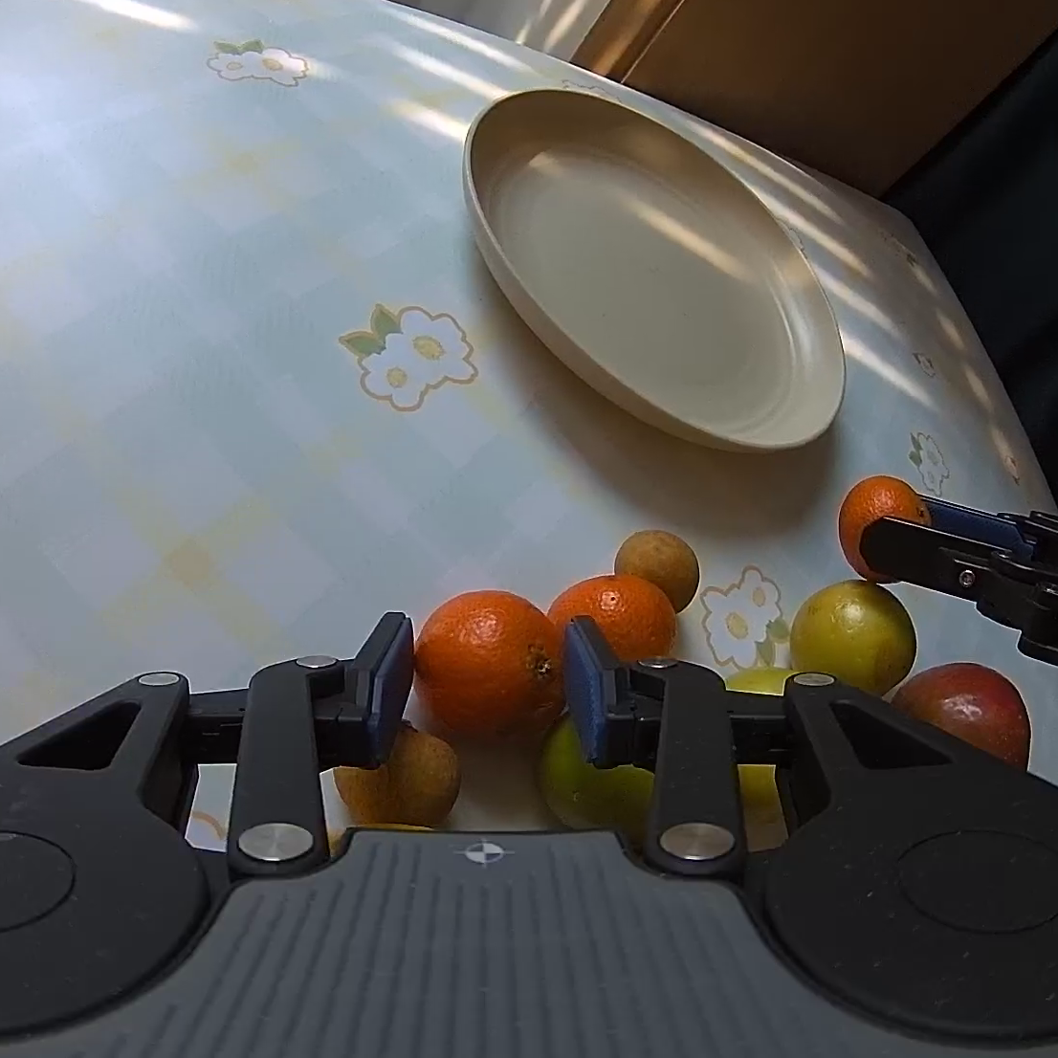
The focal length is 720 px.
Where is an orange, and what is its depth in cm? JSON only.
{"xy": [486, 653], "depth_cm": 15.0}
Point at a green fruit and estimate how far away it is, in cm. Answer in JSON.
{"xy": [852, 632], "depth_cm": 21.1}
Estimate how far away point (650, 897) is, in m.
0.052
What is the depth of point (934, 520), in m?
0.219
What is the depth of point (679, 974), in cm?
4.3
